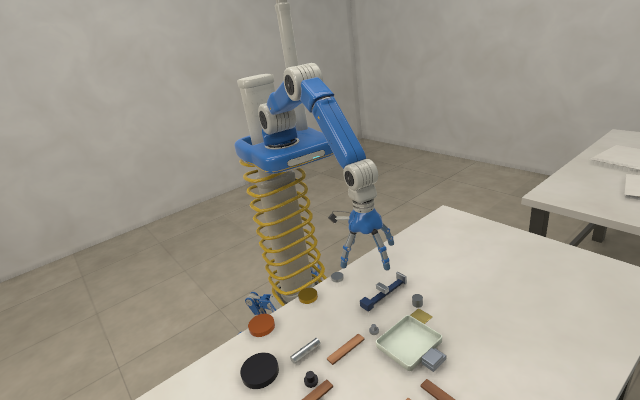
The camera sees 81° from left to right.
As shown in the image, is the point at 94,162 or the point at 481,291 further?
the point at 94,162

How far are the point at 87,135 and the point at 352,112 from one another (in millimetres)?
2998

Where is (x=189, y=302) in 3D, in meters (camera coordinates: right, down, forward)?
(-0.850, 0.667, 2.446)

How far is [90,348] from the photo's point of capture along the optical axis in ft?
7.18

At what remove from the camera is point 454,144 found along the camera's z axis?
13.168 ft

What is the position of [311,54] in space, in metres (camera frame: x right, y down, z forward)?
(-0.096, -1.646, 4.249)

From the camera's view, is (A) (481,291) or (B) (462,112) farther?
(B) (462,112)

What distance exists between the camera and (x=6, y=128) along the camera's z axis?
276.4 centimetres

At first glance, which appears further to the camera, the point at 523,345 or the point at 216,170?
the point at 216,170

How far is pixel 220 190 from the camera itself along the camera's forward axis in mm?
3984

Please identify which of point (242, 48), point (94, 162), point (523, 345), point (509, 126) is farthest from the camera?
point (242, 48)

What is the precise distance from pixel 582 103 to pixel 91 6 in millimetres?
3897

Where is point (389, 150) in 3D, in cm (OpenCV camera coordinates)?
(83.6, -59.6, 452.1)

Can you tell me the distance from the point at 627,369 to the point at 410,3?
377.7 centimetres

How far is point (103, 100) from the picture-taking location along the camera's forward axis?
3102 millimetres

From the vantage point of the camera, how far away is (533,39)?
3.06m

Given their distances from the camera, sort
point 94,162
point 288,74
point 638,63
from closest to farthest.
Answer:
point 288,74, point 638,63, point 94,162

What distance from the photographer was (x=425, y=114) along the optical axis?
4159mm

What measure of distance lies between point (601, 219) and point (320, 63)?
3.53 m

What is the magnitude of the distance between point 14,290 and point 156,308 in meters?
1.33

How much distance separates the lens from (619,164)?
5.817 ft

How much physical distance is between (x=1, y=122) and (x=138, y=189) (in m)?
1.08

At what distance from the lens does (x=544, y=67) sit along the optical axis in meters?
3.08
